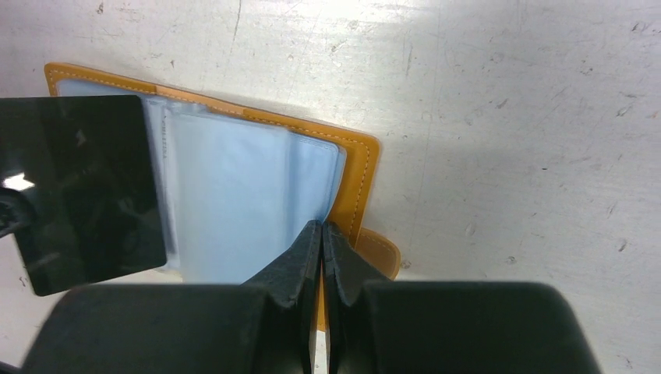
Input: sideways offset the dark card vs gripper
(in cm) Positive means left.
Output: +10.1
